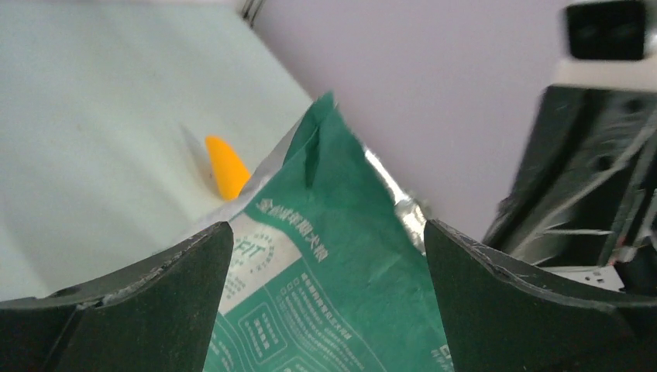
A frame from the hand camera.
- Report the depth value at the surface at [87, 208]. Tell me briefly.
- Relative to the camera, the surface at [87, 208] sits at a depth of 0.405 metres.
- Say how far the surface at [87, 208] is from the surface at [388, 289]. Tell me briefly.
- The straight-line distance between the surface at [87, 208] and the surface at [388, 289] is 0.390 metres.
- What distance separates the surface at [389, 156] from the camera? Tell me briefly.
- The distance from the camera to the surface at [389, 156] is 0.836 metres.
